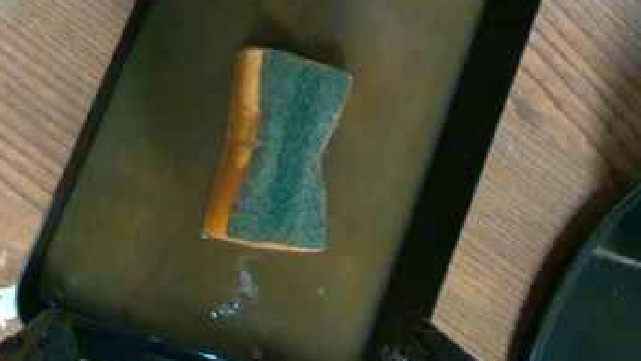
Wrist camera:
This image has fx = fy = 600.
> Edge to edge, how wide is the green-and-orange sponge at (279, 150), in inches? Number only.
1.9
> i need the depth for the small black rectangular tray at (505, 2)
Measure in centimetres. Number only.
32.1
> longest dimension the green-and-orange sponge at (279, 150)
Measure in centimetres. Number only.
9.1
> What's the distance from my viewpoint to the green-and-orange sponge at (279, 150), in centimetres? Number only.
27.7
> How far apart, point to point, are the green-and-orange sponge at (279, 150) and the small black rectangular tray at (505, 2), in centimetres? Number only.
15.5
